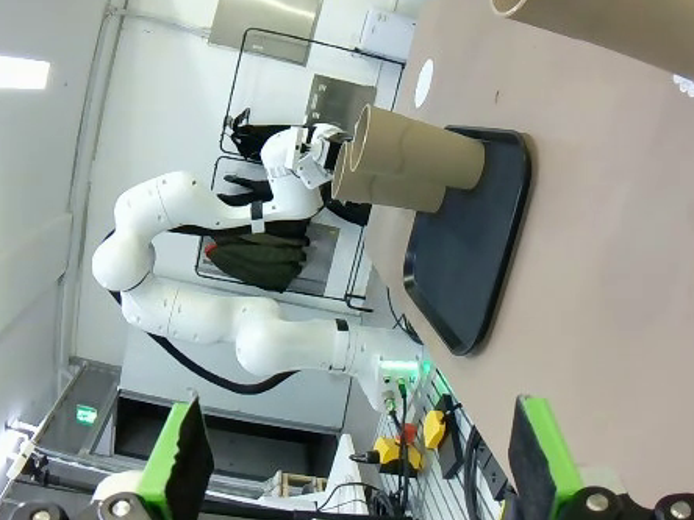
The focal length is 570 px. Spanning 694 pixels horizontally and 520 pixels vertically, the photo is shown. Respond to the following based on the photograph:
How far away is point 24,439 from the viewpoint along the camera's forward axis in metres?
3.432

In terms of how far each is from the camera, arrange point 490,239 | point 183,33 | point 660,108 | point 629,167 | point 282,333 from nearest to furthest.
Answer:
point 660,108
point 629,167
point 490,239
point 282,333
point 183,33

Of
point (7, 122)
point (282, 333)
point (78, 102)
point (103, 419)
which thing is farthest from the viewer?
point (103, 419)

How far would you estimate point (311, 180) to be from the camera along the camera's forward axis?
102.8 centimetres

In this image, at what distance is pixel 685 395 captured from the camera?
0.997 feet

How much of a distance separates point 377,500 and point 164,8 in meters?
4.031

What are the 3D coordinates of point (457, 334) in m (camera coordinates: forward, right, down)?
(0.673, 0.133, 0.091)

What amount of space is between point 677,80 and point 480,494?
67.7 cm

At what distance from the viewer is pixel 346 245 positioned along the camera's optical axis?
4.638m

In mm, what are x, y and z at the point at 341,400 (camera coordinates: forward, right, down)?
(4796, -47, 1213)

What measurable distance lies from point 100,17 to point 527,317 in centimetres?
400.9

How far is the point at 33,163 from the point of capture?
3.175 metres

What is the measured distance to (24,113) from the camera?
9.445ft

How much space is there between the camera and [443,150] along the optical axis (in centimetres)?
67.9

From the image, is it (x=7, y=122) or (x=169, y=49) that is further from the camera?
(x=169, y=49)

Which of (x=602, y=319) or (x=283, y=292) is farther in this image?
(x=283, y=292)

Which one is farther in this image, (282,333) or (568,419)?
(282,333)

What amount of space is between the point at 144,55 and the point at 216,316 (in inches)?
142.60

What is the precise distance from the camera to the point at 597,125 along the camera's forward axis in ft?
1.494

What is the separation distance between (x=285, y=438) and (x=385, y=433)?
13.988 ft

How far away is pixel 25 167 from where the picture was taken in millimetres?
3092

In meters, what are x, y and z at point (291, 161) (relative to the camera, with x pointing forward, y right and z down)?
(1.022, -0.101, -0.180)

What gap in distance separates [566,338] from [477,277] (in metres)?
0.207
